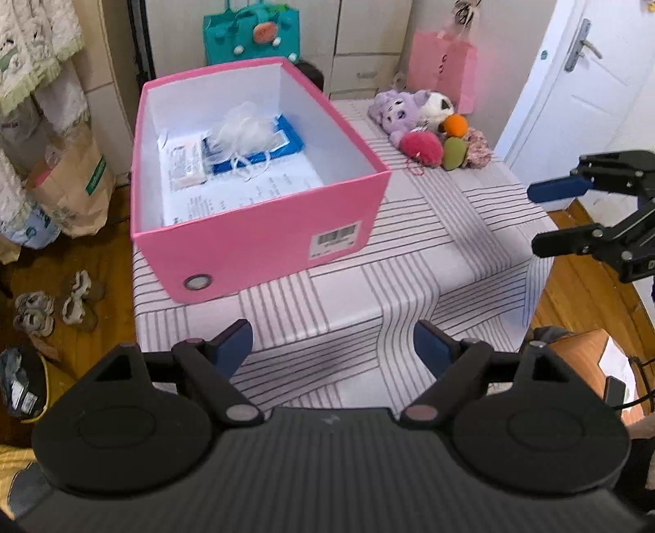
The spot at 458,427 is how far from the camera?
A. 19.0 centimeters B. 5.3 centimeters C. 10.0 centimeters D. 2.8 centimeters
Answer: B
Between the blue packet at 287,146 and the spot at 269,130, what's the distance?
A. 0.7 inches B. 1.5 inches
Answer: B
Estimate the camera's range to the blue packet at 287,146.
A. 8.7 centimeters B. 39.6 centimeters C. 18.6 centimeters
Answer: B
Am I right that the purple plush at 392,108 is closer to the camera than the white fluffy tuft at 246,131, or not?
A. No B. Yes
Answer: A
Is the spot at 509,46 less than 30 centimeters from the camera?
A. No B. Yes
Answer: A
